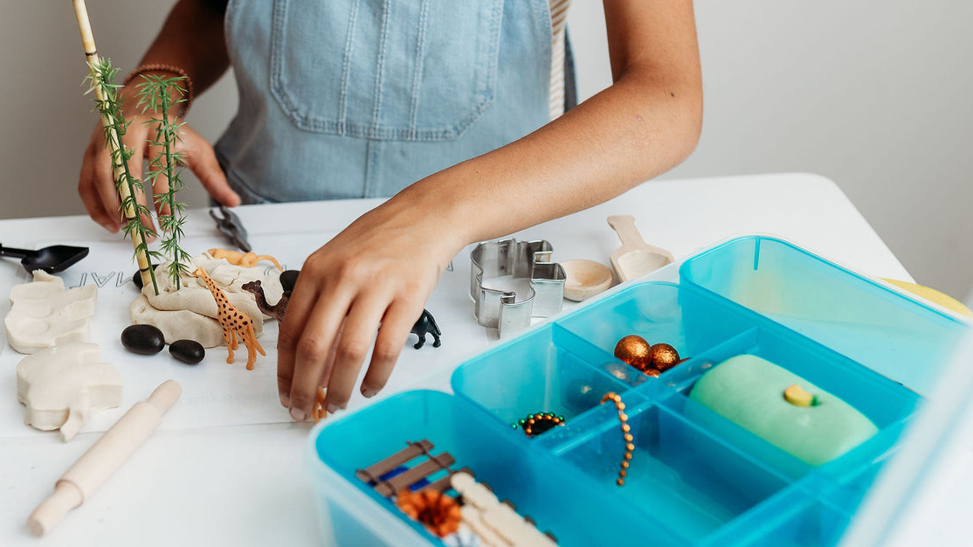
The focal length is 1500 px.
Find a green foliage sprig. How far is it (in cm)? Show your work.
Pixel: (120, 158)
Endpoints: (97, 61), (155, 291)
Apparent size = √((155 − 97)² + (291 − 61)²) = 237 px
True size ≈ 13.8 cm
Distance from the camera = focal length × true size / apparent size = 1500 × 13.8 / 237 = 87.3 cm
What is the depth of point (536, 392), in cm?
78.4
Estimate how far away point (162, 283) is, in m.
0.903
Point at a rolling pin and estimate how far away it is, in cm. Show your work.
Pixel: (104, 458)
Endpoints: (31, 531), (178, 383)
Apparent size = √((178 − 31)² + (531 − 383)²) = 209 px
True size ≈ 10.5 cm
Distance from the camera = focal length × true size / apparent size = 1500 × 10.5 / 209 = 75.4 cm
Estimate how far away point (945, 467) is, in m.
0.493
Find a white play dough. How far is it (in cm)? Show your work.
Pixel: (201, 301)
Endpoints: (130, 316), (279, 283)
Apparent size = √((279 − 130)² + (316 − 283)²) = 153 px
True size ≈ 8.9 cm
Distance from the camera = focal length × true size / apparent size = 1500 × 8.9 / 153 = 87.3 cm
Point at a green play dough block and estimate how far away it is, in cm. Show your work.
Pixel: (778, 416)
Endpoints: (702, 375), (861, 442)
Apparent size = √((861 − 702)² + (442 − 375)²) = 173 px
True size ≈ 8.3 cm
Distance from the camera = focal length × true size / apparent size = 1500 × 8.3 / 173 = 72.0 cm
